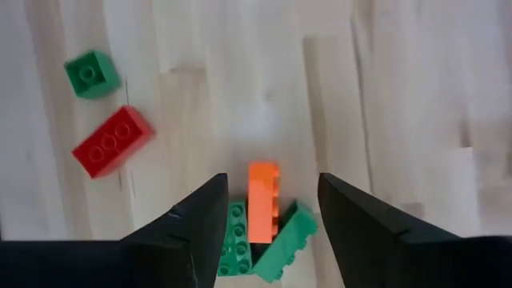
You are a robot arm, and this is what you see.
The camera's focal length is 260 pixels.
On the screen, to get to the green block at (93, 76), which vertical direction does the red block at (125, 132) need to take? Up.
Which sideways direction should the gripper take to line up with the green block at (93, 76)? Left.
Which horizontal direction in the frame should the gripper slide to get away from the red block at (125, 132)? Right.
